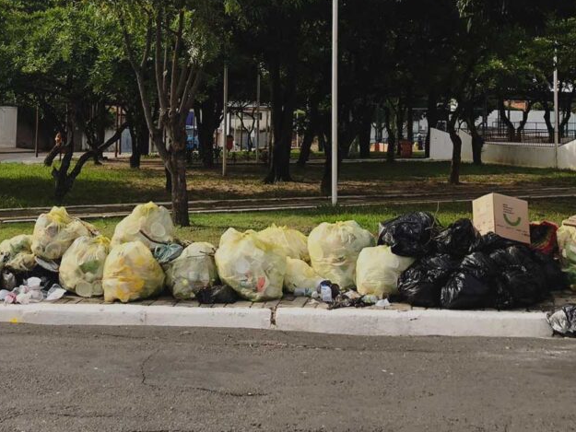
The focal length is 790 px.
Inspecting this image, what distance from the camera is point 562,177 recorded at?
2328 cm

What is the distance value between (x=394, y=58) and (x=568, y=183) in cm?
591

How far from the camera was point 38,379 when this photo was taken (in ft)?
15.2

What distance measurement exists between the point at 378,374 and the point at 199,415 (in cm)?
129

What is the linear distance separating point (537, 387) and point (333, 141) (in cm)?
1038

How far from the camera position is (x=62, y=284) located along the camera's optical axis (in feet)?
22.6

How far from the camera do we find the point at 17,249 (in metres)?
7.25

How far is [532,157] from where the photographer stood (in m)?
30.6

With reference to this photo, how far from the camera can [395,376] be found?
4.83m

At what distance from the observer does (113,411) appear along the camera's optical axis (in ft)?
13.4

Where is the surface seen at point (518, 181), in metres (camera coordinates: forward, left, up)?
(21.83, -6.22, 0.93)

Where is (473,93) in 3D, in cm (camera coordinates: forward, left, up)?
(2678, -618, 411)

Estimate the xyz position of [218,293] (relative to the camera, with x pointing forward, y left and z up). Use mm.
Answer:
(6507, 571, -638)

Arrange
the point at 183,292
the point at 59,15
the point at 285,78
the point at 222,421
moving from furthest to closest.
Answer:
the point at 285,78 > the point at 59,15 > the point at 183,292 > the point at 222,421

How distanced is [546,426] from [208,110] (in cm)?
2700

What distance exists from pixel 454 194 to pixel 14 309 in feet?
41.3

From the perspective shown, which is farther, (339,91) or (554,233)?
(339,91)

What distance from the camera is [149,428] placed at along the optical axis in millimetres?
3863

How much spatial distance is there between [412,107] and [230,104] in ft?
34.7

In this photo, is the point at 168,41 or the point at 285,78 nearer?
the point at 168,41

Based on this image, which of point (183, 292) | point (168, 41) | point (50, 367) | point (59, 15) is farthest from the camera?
point (59, 15)

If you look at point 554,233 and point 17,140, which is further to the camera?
point 17,140

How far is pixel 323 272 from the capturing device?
6.95 metres
